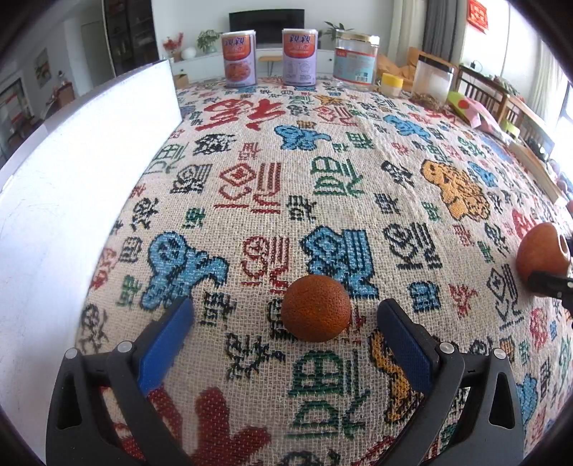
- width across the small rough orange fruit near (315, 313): 3 centimeters.
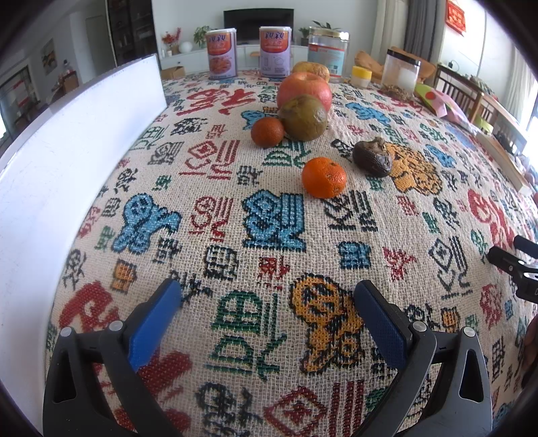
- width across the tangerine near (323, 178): 3 centimeters.
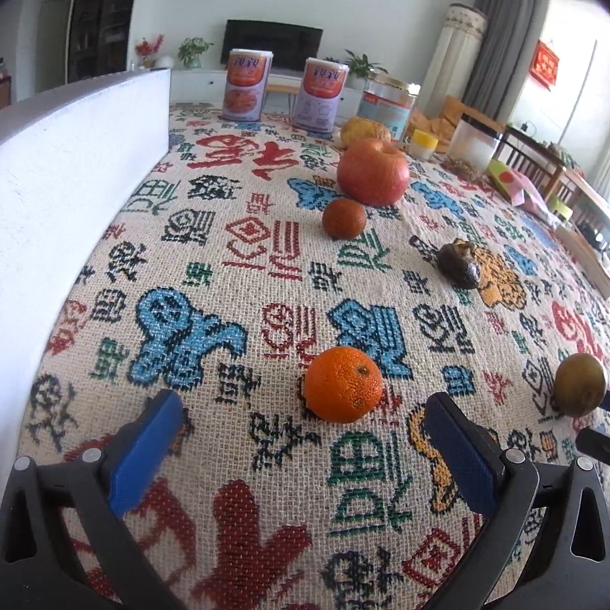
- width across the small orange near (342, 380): 3 centimeters.
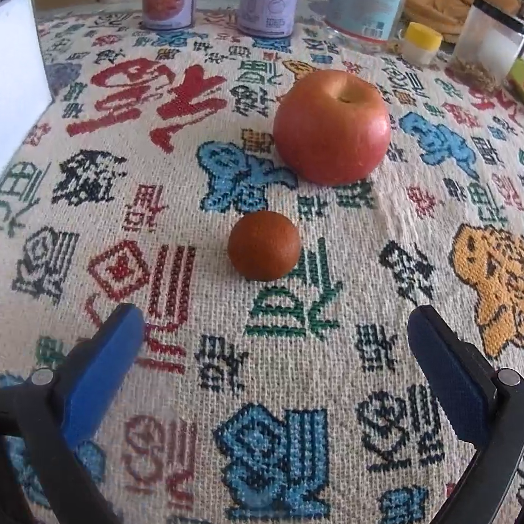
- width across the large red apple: 6 centimeters.
